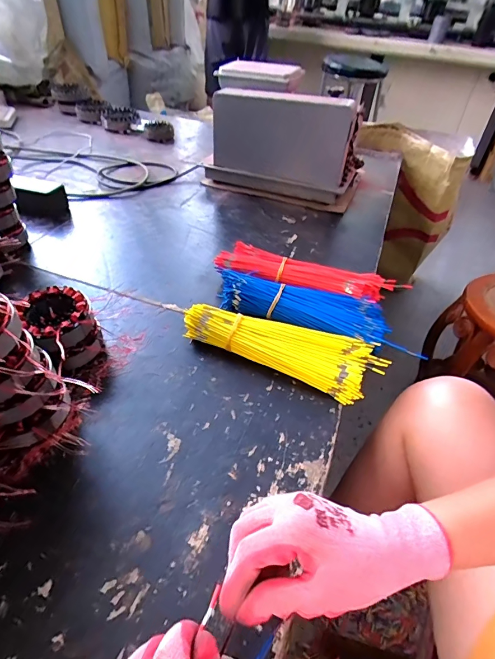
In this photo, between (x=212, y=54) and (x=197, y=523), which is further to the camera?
(x=212, y=54)

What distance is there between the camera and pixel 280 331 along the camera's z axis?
0.510 m

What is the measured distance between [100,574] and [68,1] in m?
2.071

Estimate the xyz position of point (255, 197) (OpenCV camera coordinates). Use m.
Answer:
(0.017, -0.303, 0.877)

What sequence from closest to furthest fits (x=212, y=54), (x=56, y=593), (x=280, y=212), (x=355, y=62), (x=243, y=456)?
(x=56, y=593) < (x=243, y=456) < (x=280, y=212) < (x=355, y=62) < (x=212, y=54)

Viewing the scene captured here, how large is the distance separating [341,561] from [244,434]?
194 millimetres

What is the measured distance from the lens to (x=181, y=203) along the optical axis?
0.854m

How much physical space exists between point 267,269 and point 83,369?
1.004 feet

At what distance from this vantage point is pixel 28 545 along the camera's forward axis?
1.122 ft

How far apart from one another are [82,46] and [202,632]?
2.131m

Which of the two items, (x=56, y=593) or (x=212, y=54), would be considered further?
(x=212, y=54)

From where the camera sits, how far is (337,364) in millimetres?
479

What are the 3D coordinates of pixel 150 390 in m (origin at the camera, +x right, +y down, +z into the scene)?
(-0.119, 0.075, 0.469)

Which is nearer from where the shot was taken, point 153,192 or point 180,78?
point 153,192

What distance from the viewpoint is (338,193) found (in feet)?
2.730

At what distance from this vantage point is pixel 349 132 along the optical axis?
78.1 cm

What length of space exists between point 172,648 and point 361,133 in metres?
1.304

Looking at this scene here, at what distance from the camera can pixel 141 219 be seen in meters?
0.792

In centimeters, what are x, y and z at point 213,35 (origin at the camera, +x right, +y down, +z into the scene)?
(-18.9, -164.3, 214.2)

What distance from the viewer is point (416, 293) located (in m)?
1.546

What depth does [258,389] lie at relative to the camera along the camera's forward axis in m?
0.478

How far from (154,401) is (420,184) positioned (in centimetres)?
110.6

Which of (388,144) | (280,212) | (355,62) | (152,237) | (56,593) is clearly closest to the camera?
(56,593)
